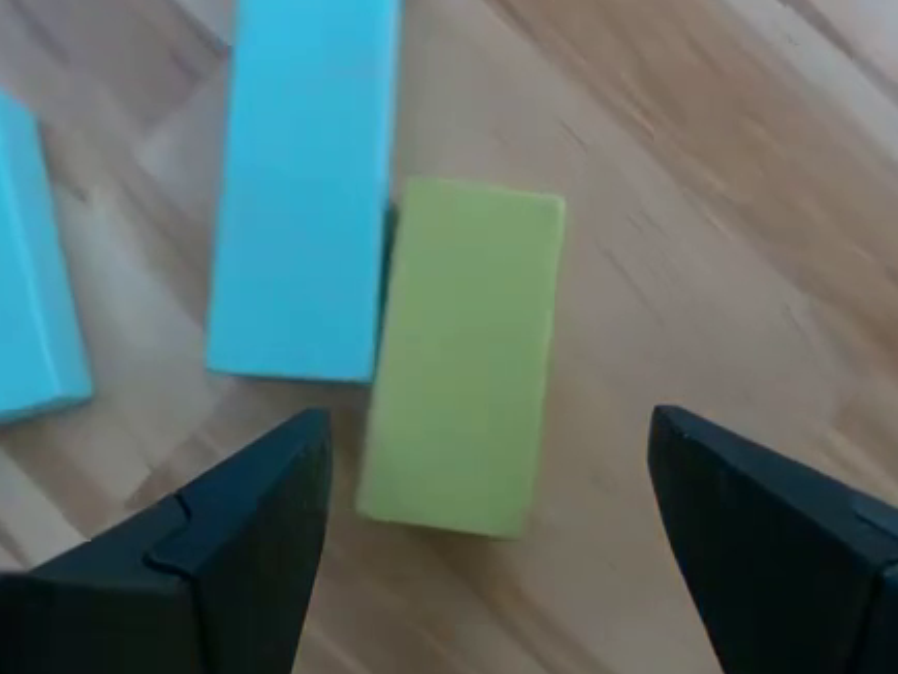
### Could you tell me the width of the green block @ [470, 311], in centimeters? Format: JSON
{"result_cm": 3.0}

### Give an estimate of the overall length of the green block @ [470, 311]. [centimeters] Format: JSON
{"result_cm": 6.1}

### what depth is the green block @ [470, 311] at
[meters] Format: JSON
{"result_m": 0.120}

